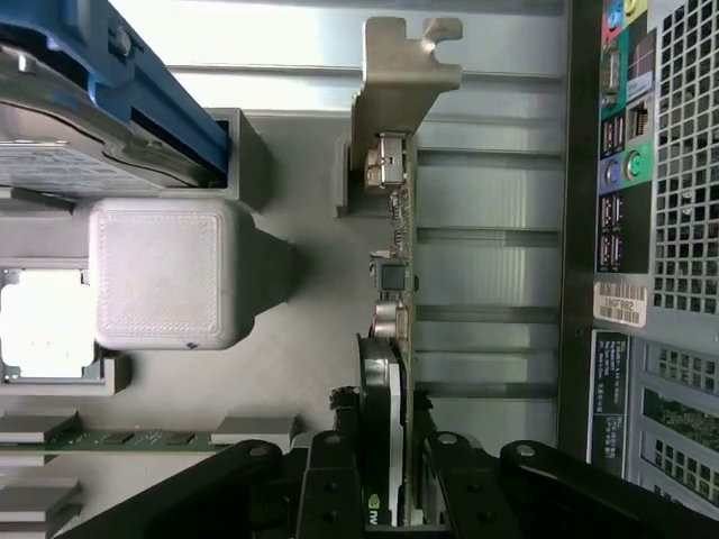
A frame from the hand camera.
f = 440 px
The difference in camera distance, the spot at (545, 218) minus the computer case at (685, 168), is 0.069 m.
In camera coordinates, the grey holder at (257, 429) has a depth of 0.205 m.
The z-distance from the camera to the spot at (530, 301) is 0.228 m.
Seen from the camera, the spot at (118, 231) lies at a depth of 0.080 m.
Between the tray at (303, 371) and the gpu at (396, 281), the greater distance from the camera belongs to the tray.
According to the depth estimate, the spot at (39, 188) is 0.187 m from the camera.
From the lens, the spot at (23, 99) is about 0.089 m away.
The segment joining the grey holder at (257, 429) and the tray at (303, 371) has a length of 0.035 m.
